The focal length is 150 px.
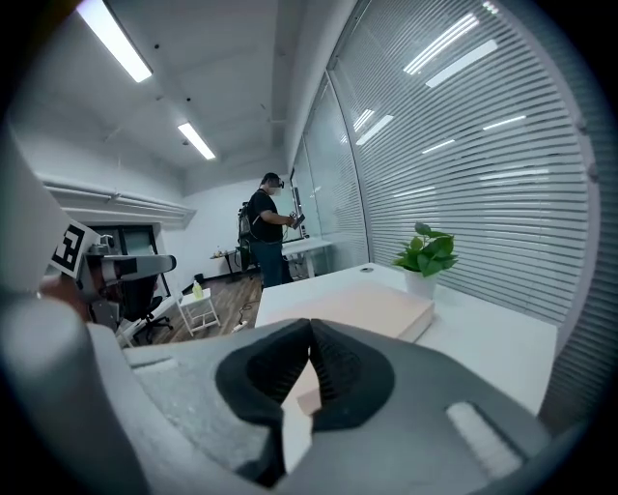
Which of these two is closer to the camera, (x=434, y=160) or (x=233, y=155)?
(x=434, y=160)

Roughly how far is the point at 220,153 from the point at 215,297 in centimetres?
381.1

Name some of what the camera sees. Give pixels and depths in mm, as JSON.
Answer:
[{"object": "board", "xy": [376, 309], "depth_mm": 291}]

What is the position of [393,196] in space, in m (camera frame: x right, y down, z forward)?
(0.451, -0.274, 0.700)

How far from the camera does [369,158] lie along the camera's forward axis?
793 mm

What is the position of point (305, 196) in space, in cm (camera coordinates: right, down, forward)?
(-7.6, -93.1, 258.7)

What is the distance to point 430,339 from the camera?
0.736 feet

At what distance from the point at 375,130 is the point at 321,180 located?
3.449ft

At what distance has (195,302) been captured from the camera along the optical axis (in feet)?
4.734

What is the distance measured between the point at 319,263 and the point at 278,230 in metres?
1.241

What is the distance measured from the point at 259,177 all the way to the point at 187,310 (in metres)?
3.732

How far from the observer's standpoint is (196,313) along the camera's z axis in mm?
1984

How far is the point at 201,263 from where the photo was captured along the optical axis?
146.12 inches

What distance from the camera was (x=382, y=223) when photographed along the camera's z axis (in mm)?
835

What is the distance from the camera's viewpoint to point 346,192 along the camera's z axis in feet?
3.879

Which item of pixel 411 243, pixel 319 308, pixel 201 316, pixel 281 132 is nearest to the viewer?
pixel 319 308

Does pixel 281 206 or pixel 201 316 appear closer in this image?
pixel 201 316

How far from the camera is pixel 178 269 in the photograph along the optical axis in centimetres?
310.6
